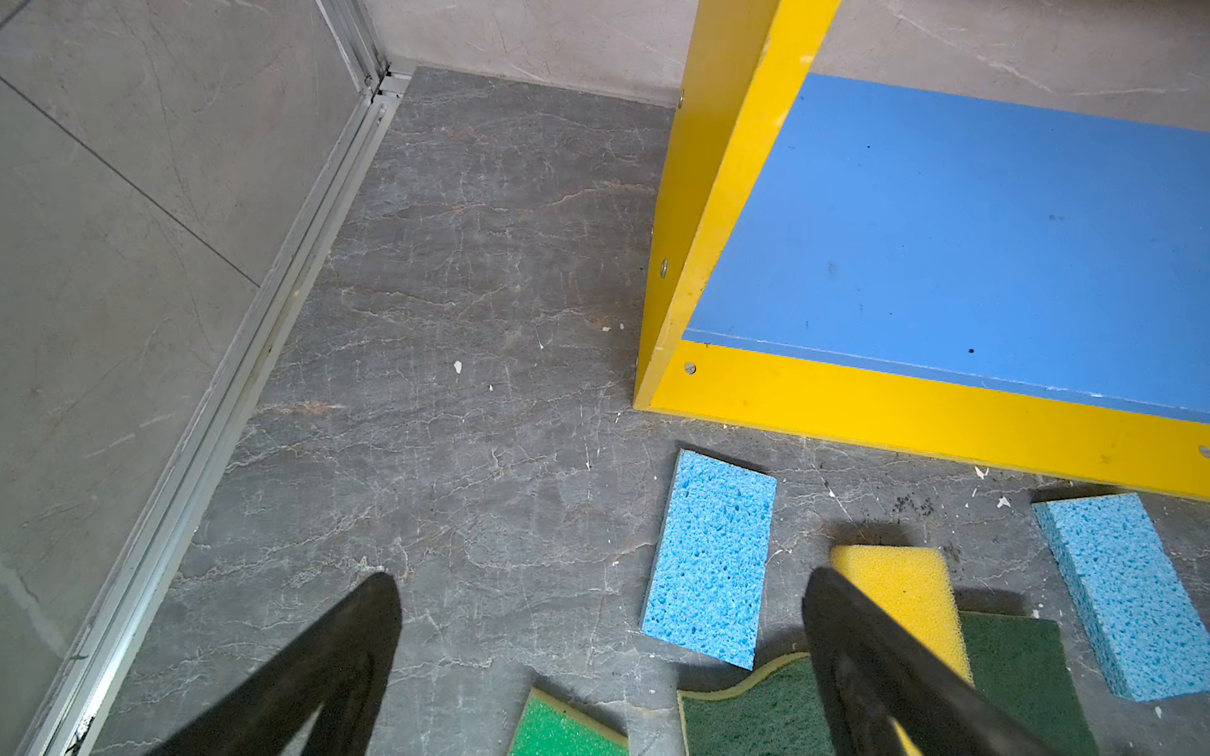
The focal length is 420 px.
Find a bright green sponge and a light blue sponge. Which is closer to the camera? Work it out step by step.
Bright green sponge: pixel (556, 731), depth ≈ 25.7 cm
Light blue sponge: pixel (708, 581), depth ≈ 29.7 cm
Comparison: 25.7 < 29.7
Closer to the camera: bright green sponge
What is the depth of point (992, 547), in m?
0.325
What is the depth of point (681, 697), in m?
0.270
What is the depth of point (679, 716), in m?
0.280
